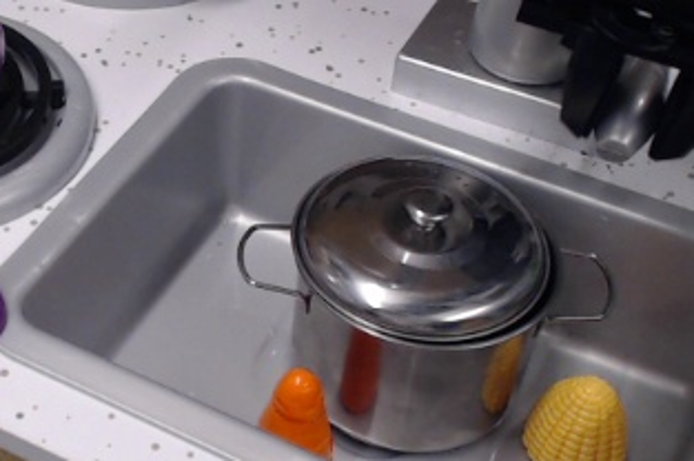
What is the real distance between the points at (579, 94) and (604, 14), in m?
0.03
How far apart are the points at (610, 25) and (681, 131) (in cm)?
4.9
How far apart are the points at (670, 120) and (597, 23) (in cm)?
6.1
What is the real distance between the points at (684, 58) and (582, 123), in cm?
4.2
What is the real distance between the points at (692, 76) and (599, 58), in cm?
4.2
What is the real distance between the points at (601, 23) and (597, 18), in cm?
0.2
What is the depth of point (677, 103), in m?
0.49
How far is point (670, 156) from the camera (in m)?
0.48
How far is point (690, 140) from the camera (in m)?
0.47
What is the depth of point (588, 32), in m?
0.45
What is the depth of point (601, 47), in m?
0.46
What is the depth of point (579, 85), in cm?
47.0
